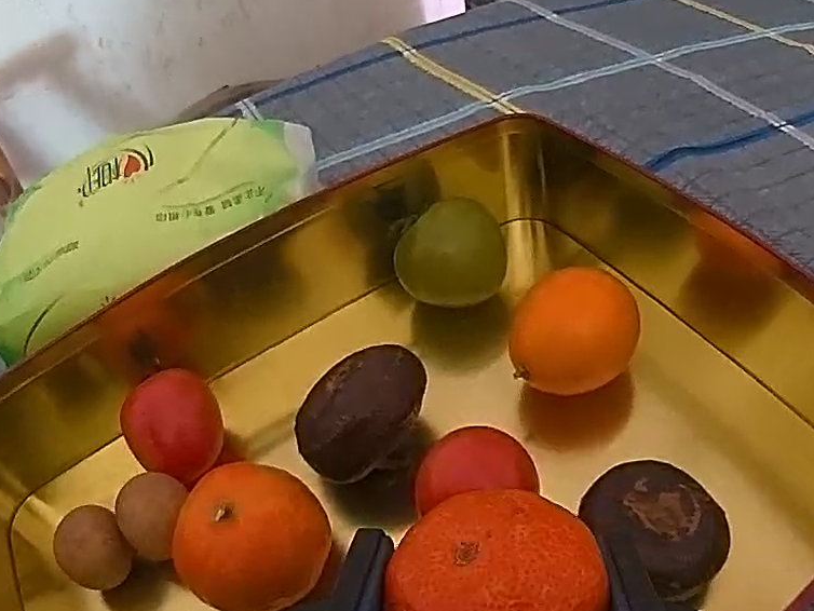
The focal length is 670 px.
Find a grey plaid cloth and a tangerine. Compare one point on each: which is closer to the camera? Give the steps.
Grey plaid cloth: at (777, 122), depth ≈ 30.4 cm
Tangerine: at (496, 585), depth ≈ 9.7 cm
Comparison: 9.7 < 30.4
Closer to the camera: tangerine
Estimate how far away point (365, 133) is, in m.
0.33
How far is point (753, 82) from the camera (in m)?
0.34
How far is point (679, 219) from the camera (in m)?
0.19
